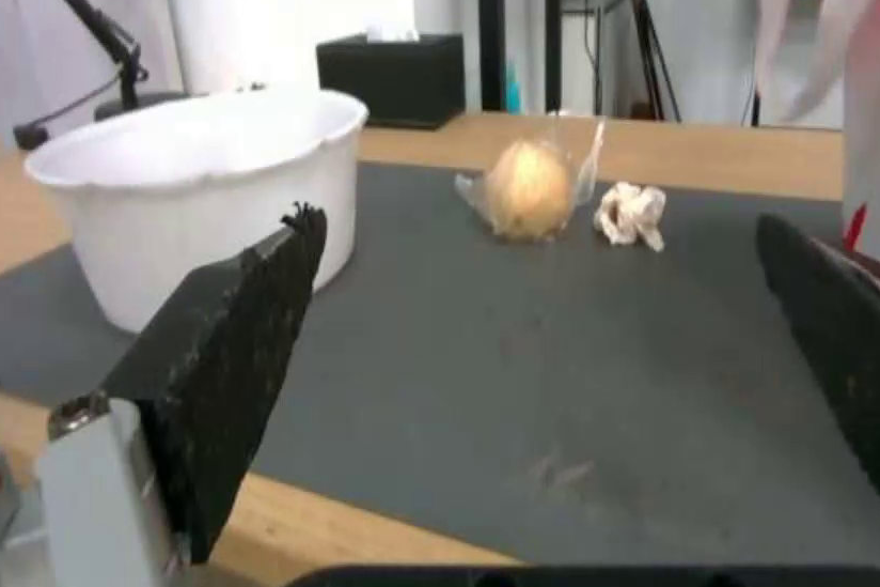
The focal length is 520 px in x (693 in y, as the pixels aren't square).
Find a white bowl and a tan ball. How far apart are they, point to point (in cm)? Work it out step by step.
White bowl: pixel (167, 187), depth ≈ 30.4 cm
Tan ball: pixel (530, 190), depth ≈ 44.4 cm
Offset across the image ≈ 22.2 cm
Depth offset = 44.4 − 30.4 = 14.0 cm
Distance = √(offset across the image² + depth offset²) = √(22.2² + 14.0²) = 26.2 cm
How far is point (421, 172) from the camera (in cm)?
61.2
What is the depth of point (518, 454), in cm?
28.1
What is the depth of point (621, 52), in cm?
300.7
